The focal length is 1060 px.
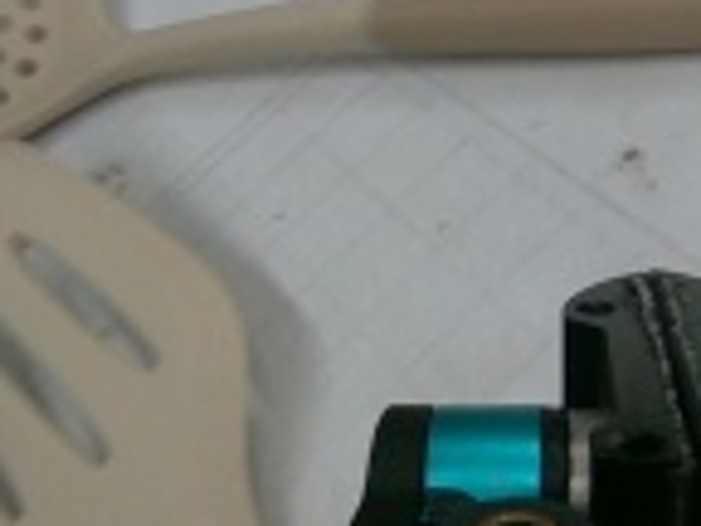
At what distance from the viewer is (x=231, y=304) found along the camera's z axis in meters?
0.234

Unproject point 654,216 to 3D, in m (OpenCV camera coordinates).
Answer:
(0.060, -0.009, 0.205)

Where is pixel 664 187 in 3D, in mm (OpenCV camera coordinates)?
(63, -15, 207)

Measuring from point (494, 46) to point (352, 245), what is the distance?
0.057 m

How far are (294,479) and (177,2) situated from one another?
18.8 cm

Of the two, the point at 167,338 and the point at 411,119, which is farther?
the point at 411,119

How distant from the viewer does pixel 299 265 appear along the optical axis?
25.0cm

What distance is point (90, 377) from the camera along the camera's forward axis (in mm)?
229

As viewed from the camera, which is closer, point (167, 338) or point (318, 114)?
point (167, 338)

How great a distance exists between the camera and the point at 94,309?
0.783 feet

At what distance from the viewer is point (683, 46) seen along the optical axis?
0.723ft

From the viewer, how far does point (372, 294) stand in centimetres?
23.2

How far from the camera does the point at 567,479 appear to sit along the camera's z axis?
79mm

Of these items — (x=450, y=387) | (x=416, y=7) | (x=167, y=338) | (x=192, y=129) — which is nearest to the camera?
(x=450, y=387)

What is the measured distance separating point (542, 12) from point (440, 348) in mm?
80

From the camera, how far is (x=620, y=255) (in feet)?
0.669

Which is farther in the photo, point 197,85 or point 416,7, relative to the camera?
point 197,85

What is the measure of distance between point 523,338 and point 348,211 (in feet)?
0.209

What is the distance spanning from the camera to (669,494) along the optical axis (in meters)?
0.072

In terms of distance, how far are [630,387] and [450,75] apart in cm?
19.0

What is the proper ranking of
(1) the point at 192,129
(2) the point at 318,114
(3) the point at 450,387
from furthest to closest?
(1) the point at 192,129
(2) the point at 318,114
(3) the point at 450,387

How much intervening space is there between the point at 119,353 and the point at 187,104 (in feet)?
0.335

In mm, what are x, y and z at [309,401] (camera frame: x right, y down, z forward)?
(-8, 29, 224)
